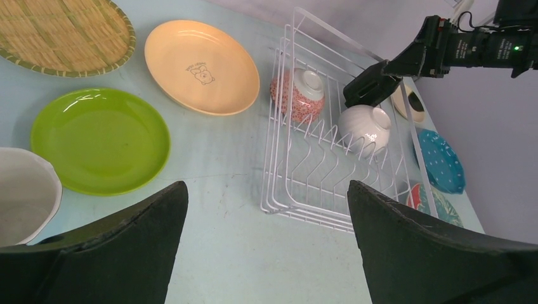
After going 20 cm forward, am I still short of the white bowl @ 365,123?
a) Yes
b) No
-> a
The white bowl @ 365,123: left or right of the hand?
a) left
b) right
-> b
From the wrist camera view, how far is the lime green plate @ 101,135 from the fingertips?
a) 19.4 cm
b) 29.8 cm
-> b
Is it a move to the right to line the TCP up with the rack @ 313,166?
a) Yes
b) No
-> a
